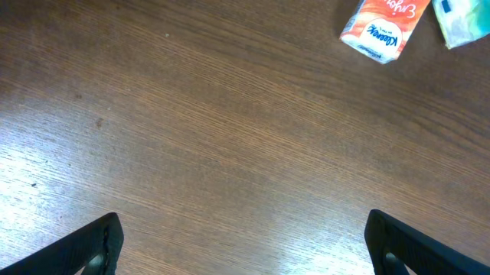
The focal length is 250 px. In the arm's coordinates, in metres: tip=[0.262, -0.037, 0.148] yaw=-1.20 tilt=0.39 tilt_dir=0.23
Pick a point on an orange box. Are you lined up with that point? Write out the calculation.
Orange box: pixel (381, 24)
Where the gripper would land: (235, 158)
Error right in the picture ≈ 0.132 m
Error up in the picture ≈ 0.131 m
Picture right, in the arm's axes = (cos(yaw), sin(yaw)) = (cos(-1.20), sin(-1.20)) = (0.362, -0.932)
Picture up, in the arm's axes = (-sin(yaw), cos(yaw)) = (0.932, 0.362)
Move = error right · picture right + error up · picture up = 0.132 · (0.362, -0.932) + 0.131 · (0.932, 0.362) = (0.170, -0.076) m
New position = tip + move = (0.262, -0.037) + (0.170, -0.076) = (0.432, -0.113) m
Distance to move = √(0.170² + (-0.076)²) = 0.186 m
Lined up (within 0.02 m)? 0.186 ≥ 0.02, so no
